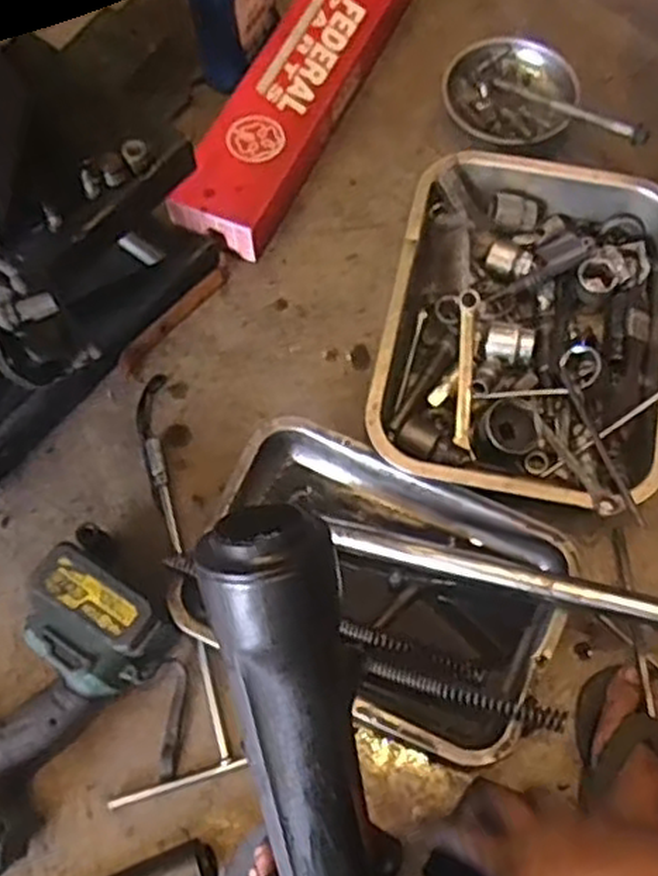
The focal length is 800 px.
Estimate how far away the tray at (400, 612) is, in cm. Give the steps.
Edge pixels: (220, 506), (550, 658)
Physical size ≈ 31.5 cm
Apparent size = √((550 - 220)² + (658 - 506)²) = 363 px
Distance from the camera = focal length × physical size / apparent size = 800 × 31.5 / 363 = 69.4 cm
